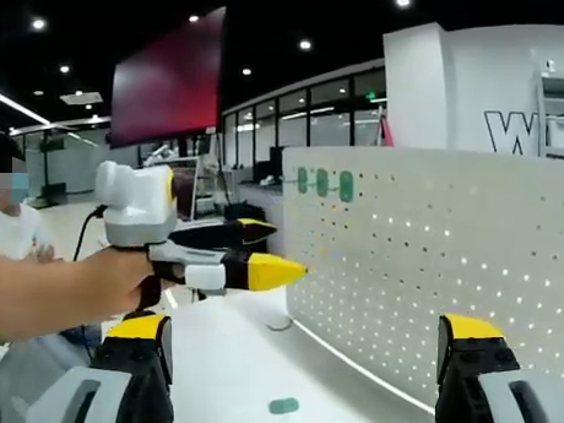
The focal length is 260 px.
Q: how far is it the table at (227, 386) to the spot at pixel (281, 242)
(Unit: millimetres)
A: 2194 mm
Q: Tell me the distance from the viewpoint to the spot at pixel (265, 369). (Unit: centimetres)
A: 40.0 cm
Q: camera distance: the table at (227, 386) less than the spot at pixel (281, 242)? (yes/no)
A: yes
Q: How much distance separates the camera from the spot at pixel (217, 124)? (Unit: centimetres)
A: 59.2 cm
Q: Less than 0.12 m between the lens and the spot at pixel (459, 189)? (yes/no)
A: no
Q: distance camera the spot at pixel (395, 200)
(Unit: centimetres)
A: 29.1 cm
